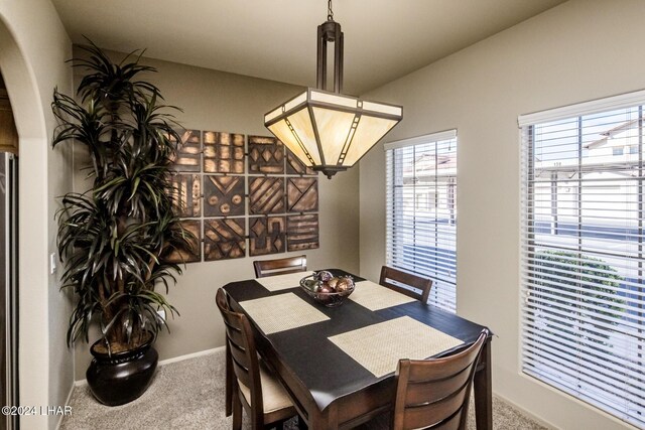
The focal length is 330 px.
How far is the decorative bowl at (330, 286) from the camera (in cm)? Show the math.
Edges: (299, 281), (352, 293)
Real size ≈ 32.4 cm
Size in pixels = √((352 - 299)² + (293 - 281)²) = 54 px
Distance from the camera = focal length · real size / size in pixels = 330 · 32.4 / 54 = 198.0 cm
